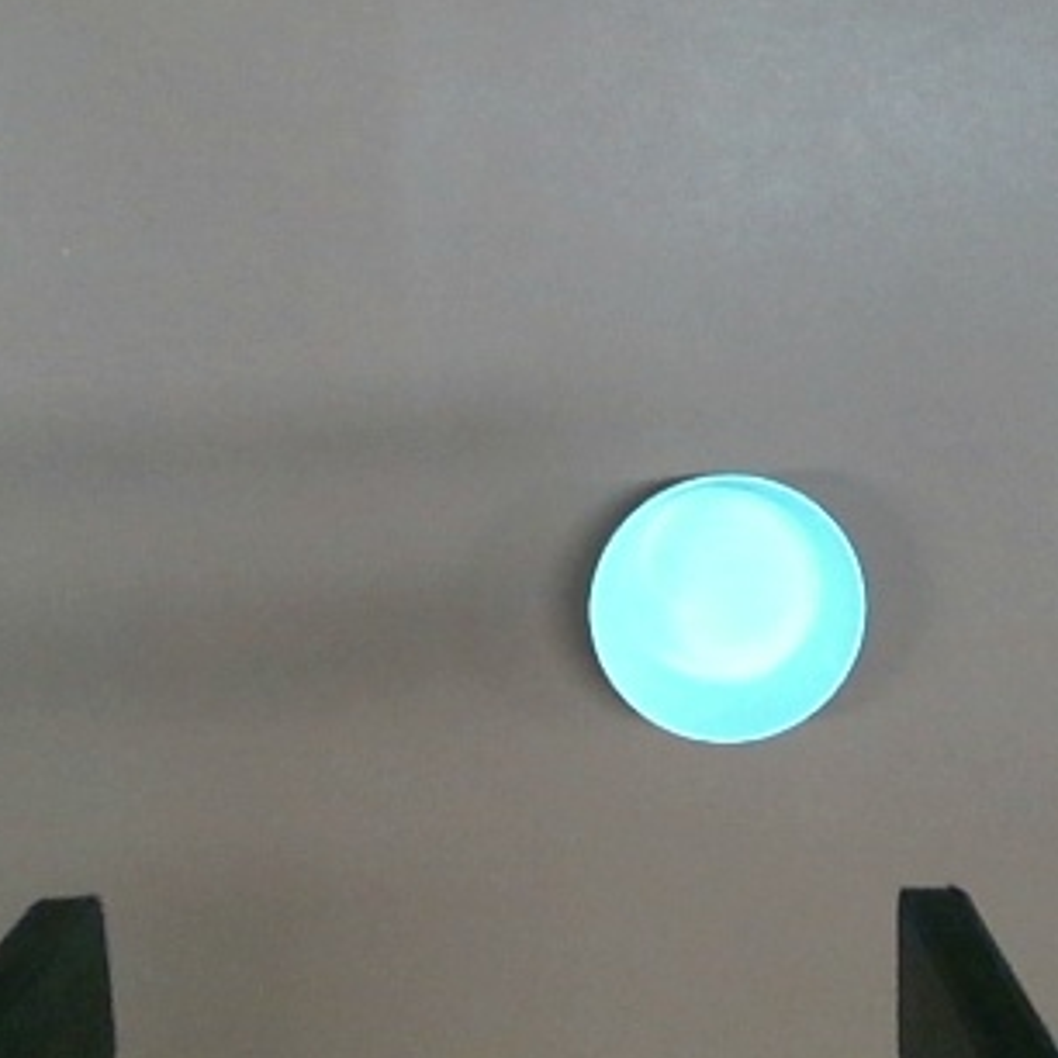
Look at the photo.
Set the gripper width for the blue bowl: how wide is it? Answer: About 0.122 m.
Estimate depth: the blue bowl. Answer: 0.611 m from the camera.
